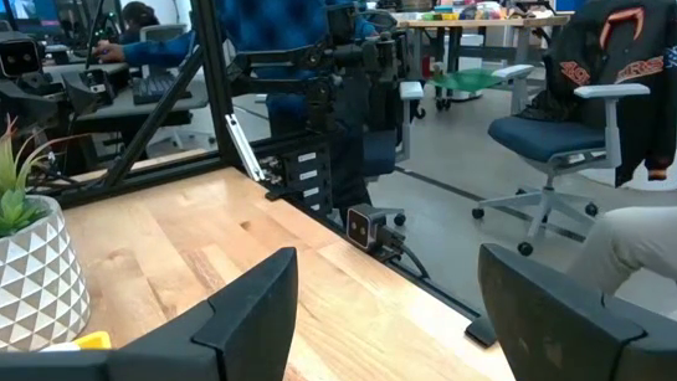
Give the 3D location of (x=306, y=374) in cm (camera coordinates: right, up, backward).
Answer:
(-2.6, -15.1, -33.1)

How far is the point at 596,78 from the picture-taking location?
1.407 meters

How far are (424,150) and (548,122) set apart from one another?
1.429 meters

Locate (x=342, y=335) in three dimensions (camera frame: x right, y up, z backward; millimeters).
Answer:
(4, -133, -368)

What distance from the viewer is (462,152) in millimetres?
2938

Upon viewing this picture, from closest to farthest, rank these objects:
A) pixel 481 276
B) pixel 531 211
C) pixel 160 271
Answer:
1. pixel 481 276
2. pixel 160 271
3. pixel 531 211

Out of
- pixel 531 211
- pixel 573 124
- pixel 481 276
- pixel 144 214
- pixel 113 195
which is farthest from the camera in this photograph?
pixel 531 211

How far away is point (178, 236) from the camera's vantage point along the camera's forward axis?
565 mm

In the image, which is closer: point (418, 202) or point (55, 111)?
point (55, 111)

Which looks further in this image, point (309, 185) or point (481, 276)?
point (309, 185)

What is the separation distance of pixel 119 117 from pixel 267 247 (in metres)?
0.776

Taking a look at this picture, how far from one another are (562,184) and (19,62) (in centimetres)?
237.1

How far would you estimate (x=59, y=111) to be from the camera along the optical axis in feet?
1.800

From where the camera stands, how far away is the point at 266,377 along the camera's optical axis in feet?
0.261

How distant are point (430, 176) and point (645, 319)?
252.4cm

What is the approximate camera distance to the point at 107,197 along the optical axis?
2.323ft

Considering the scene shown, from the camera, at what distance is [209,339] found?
61 mm

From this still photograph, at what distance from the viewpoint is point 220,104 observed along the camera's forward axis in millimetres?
765

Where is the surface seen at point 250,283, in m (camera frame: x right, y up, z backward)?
(-0.018, -0.019, -0.082)

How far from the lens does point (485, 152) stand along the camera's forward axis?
2.906 metres

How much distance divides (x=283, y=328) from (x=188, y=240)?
506mm

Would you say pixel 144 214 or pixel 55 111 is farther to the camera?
pixel 144 214

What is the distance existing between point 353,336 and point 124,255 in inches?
13.28
